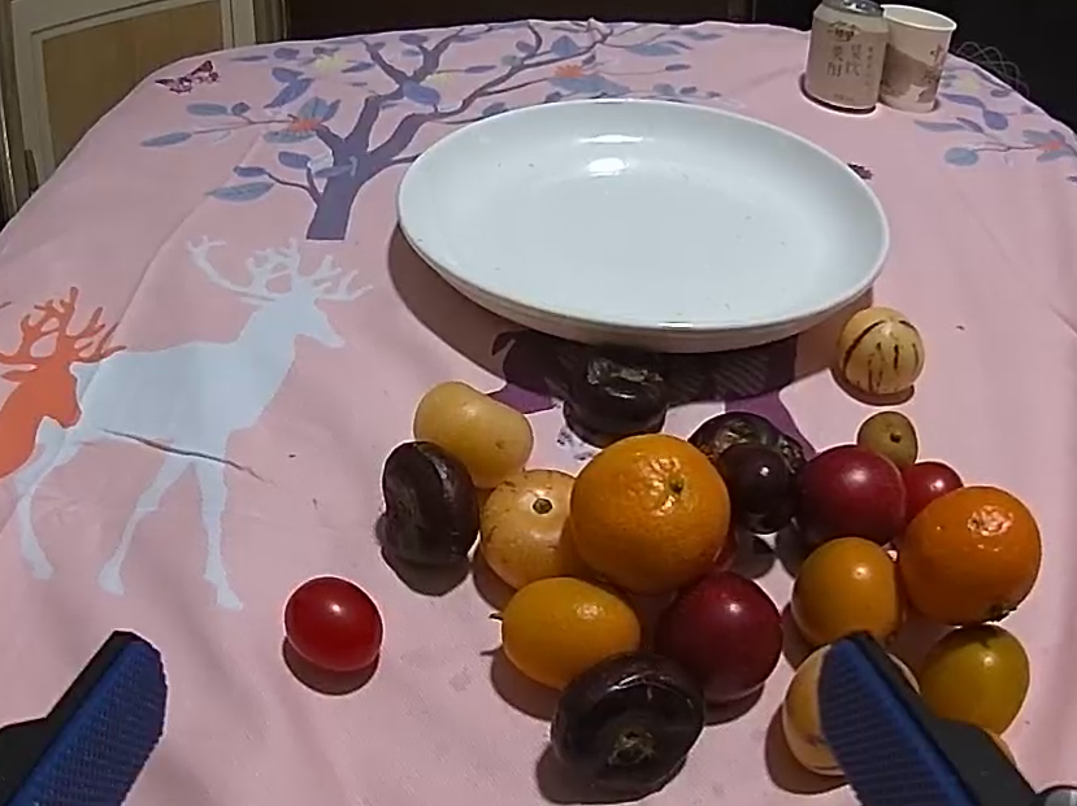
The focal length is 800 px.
the red cherry tomato seen at (330, 621), width
I need it in centimetres. Just the number.
3.0
I'm trying to tell which is farther from the camera, the red cherry tomato seen at (330, 621) or the can.
can
Give an estimate of the distance between the red cherry tomato seen at (330, 621) and the paper cup seen at (923, 35). I need it in centimetres. Just the number.
63.3
